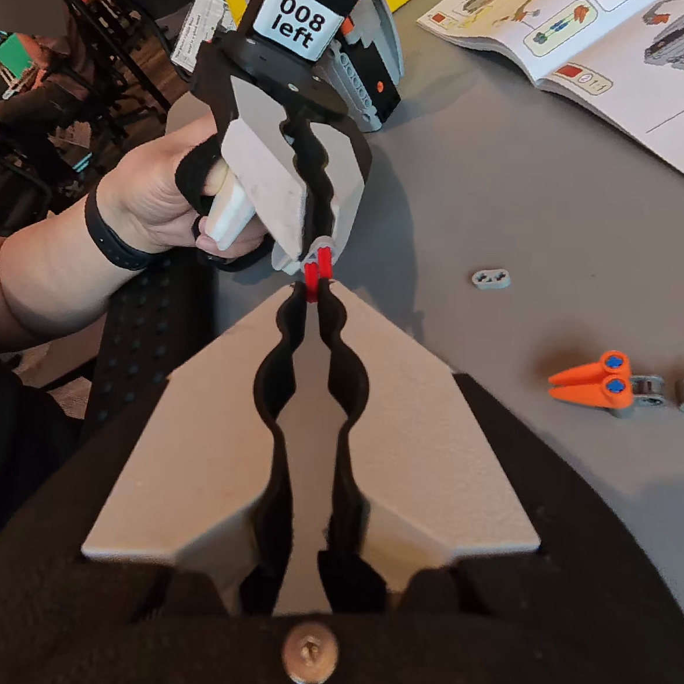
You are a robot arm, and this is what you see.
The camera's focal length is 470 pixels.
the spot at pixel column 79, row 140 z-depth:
334.5 cm
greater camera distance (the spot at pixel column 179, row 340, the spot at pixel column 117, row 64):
The spot at pixel column 117, row 64
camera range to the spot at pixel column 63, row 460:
29.2 cm
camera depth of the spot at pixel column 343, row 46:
29.0 cm
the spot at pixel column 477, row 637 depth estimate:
5.3 cm
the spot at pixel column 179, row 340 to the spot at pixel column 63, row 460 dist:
11.1 cm
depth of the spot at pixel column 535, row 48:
25.8 cm
